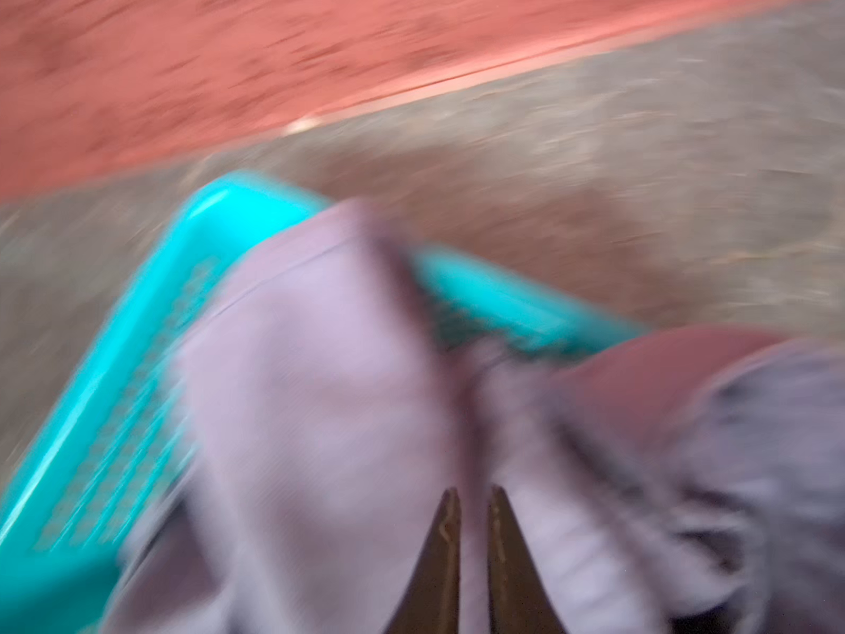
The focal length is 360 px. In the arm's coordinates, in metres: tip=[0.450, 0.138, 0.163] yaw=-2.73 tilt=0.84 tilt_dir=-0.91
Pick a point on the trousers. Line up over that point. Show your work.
Trousers: at (307, 384)
Spot straight below the gripper: (529, 476)
Error right in the picture ≈ -0.078 m
Error up in the picture ≈ 0.038 m
Picture right, in the arm's axes = (cos(yaw), sin(yaw)) = (cos(-2.73), sin(-2.73)) = (-0.916, -0.400)
Picture up, in the arm's axes = (-sin(yaw), cos(yaw)) = (0.400, -0.916)
Move = error right × picture right + error up × picture up = -0.078 × (-0.916, -0.400) + 0.038 × (0.400, -0.916) = (0.087, -0.004) m
Goal = tip + move = (0.450, 0.138) + (0.087, -0.004) = (0.537, 0.134) m
Length of the move = √(0.087² + (-0.004)²) = 0.087 m
Lined up before the move (within 0.02 m)? 0.087 ≥ 0.02, so no
